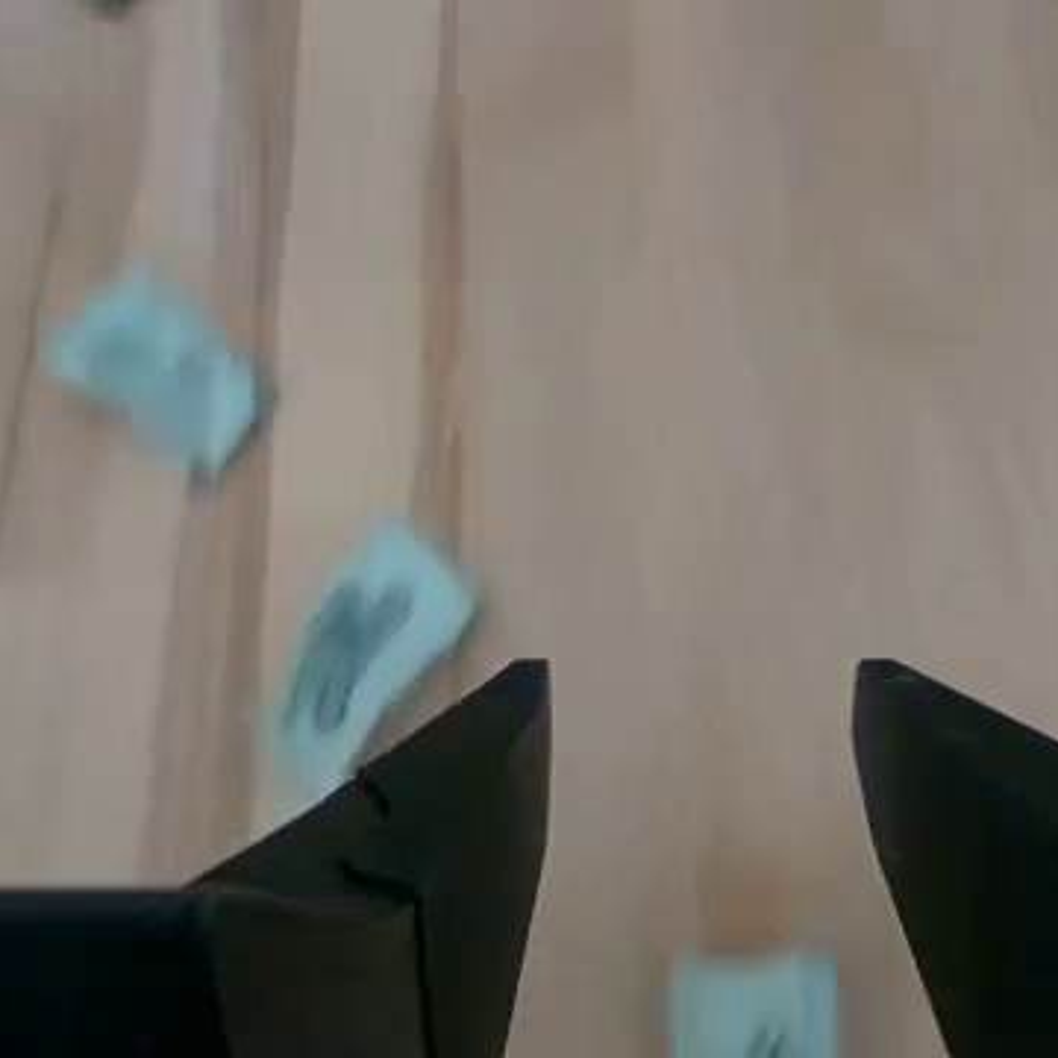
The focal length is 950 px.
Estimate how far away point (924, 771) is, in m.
0.087
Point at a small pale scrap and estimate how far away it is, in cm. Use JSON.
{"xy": [142, 354], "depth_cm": 23.5}
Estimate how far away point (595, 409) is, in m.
0.217
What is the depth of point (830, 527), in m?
0.200
